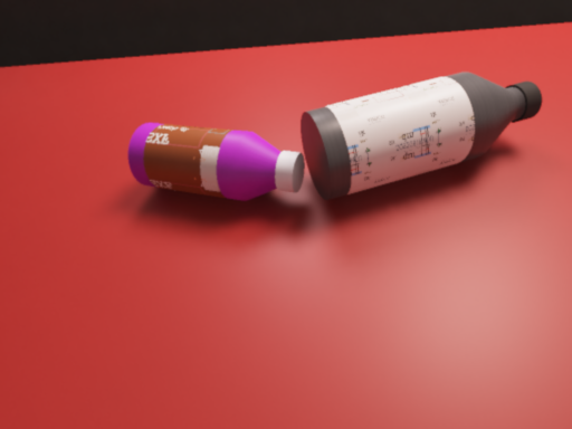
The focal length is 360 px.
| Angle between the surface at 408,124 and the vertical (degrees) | 45 |
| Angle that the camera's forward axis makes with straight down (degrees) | 46 |
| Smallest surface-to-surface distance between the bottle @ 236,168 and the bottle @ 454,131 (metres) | 0.006 |
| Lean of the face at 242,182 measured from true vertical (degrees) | 8 |
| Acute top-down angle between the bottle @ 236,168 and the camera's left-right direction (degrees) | 19 |
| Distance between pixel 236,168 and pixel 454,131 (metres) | 0.154 |
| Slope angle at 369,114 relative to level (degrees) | 20 |
